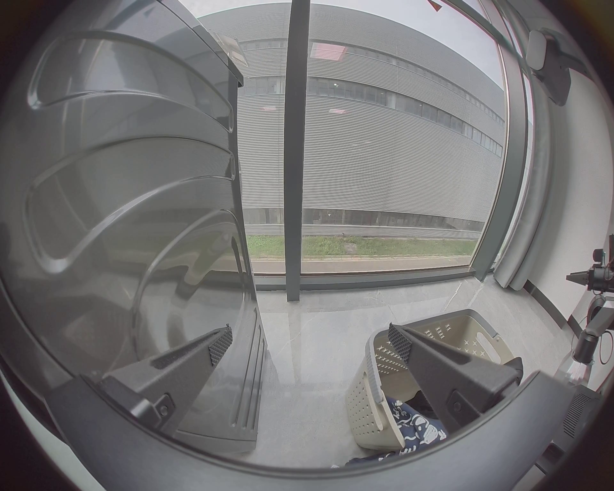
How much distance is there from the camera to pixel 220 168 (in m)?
0.225

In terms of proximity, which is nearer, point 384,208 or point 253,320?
point 253,320

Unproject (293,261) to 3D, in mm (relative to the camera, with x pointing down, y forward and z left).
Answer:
(70, 716, 58)

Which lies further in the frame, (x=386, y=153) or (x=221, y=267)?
(x=386, y=153)

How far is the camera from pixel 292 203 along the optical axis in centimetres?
59.8

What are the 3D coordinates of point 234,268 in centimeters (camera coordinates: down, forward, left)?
(4.4, 29.6, 13.5)

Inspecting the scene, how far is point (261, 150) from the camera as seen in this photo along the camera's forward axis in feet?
2.037

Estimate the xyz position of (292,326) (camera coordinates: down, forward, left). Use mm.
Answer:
(365, 700, 61)

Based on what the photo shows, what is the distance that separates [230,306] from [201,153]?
24.6cm

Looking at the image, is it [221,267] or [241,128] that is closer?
[221,267]

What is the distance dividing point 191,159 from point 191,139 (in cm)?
2.4

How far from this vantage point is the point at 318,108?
0.573 metres

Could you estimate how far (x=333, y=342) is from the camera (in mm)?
631

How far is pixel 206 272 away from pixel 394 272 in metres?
1.070

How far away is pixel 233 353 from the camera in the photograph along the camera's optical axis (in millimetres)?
259

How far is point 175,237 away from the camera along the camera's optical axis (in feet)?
0.445

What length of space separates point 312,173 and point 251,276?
52.4 centimetres

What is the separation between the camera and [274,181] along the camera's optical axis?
0.679 m

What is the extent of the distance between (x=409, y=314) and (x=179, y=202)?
0.987 metres

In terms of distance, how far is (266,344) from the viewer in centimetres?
58.3

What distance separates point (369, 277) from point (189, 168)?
98.8 cm

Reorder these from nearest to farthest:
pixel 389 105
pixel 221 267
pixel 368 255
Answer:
pixel 221 267
pixel 389 105
pixel 368 255

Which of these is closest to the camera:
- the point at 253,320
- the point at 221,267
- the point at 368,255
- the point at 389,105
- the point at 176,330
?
the point at 176,330
